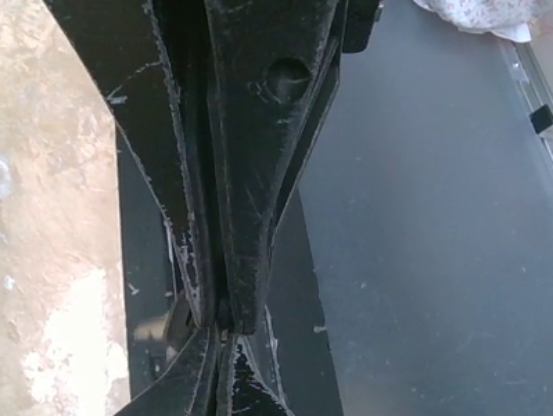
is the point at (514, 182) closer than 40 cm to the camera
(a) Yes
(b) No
(b) No
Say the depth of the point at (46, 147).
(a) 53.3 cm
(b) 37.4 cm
(b) 37.4 cm
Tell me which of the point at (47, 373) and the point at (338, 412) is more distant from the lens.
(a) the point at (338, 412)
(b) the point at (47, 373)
(a) the point at (338, 412)
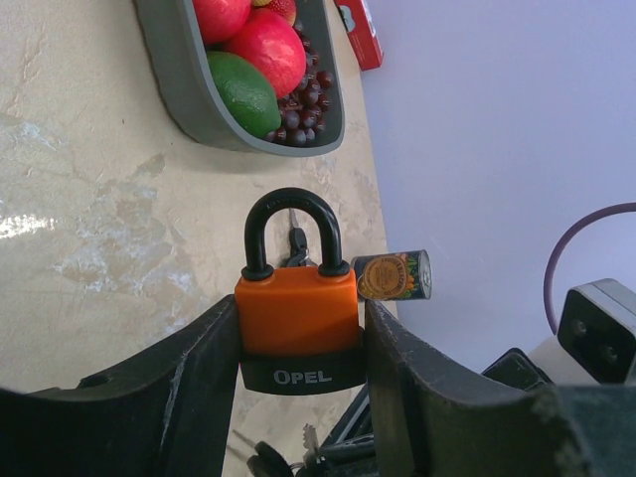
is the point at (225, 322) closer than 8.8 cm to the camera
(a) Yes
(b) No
(b) No
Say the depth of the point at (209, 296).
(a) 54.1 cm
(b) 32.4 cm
(b) 32.4 cm
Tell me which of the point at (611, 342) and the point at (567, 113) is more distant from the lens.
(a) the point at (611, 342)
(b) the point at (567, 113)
(b) the point at (567, 113)
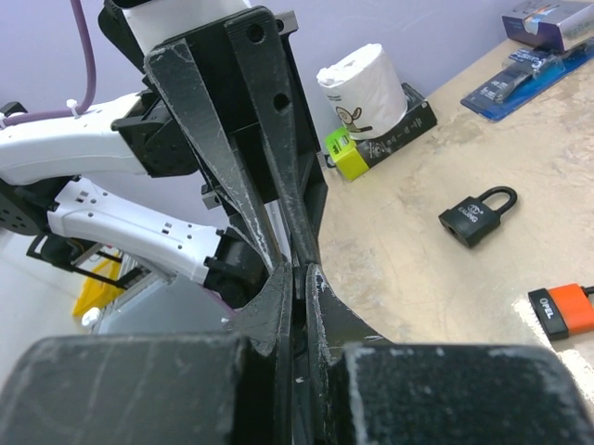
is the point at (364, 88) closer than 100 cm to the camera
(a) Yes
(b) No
(a) Yes
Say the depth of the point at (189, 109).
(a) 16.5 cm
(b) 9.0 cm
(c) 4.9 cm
(a) 16.5 cm
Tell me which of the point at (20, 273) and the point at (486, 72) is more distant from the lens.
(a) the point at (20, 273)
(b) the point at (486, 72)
(a) the point at (20, 273)
